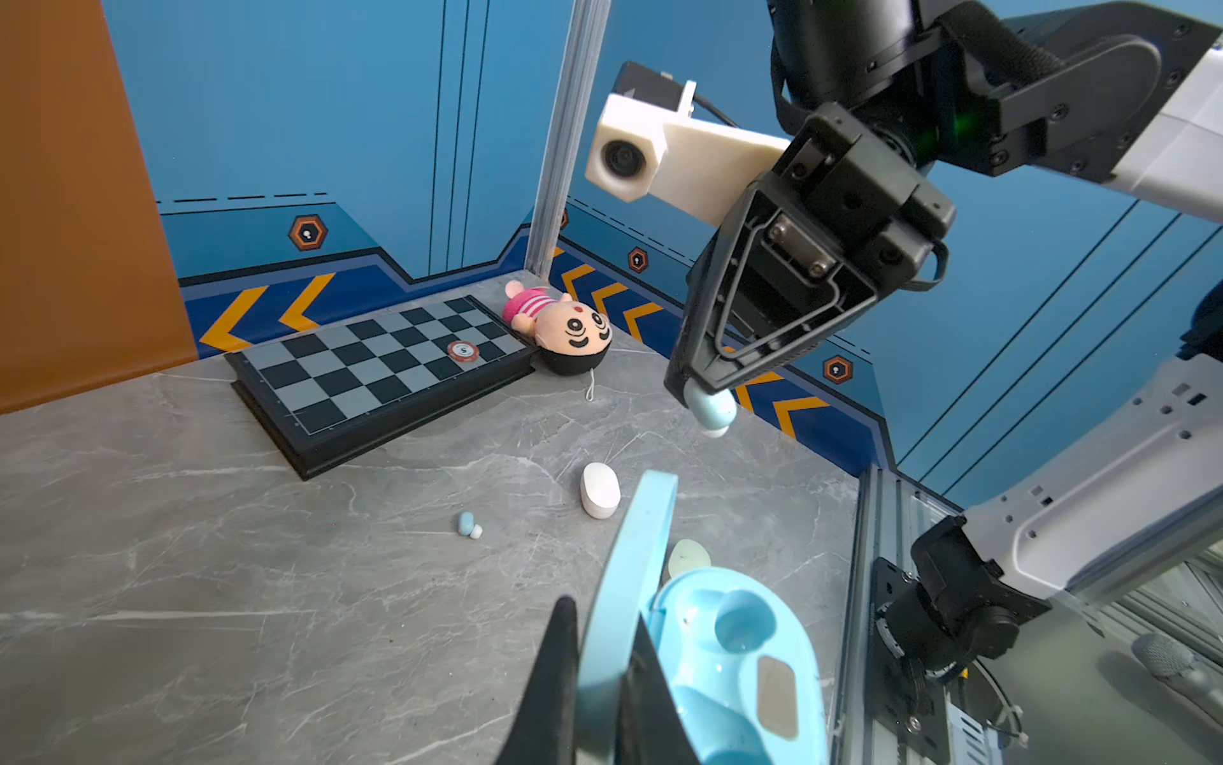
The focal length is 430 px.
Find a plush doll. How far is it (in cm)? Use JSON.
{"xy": [571, 333], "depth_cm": 60.0}
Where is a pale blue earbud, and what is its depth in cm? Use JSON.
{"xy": [715, 407], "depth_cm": 15.7}
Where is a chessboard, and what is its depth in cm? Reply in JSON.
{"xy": [337, 389], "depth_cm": 45.3}
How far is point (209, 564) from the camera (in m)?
0.332
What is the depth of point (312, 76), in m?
0.465
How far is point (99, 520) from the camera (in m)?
0.332
